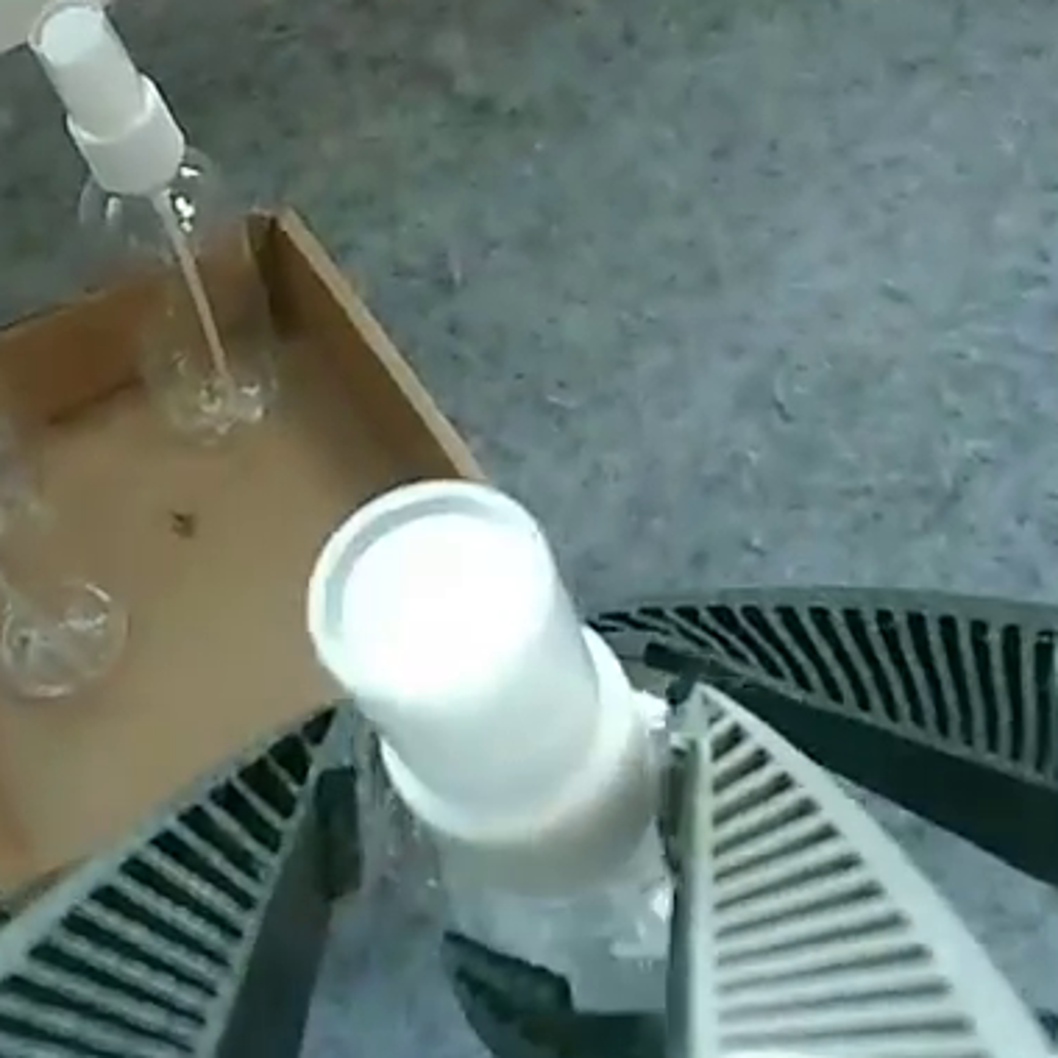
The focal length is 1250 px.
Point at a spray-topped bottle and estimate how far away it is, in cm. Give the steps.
Pixel: (160, 215)
Opposite edges: (82, 233), (230, 196)
Size in the image = sqrt((230 - 82)**2 + (233 - 196)**2) = 153 px
True size ~ 3.7 cm
Depth = focal length * true size / size in the image = 1250 * 3.7 / 153 = 30.2 cm
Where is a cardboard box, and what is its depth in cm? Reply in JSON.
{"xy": [210, 535], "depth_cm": 36.1}
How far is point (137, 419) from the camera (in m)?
0.383
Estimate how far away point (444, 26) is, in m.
0.455
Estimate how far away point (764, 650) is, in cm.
17.5
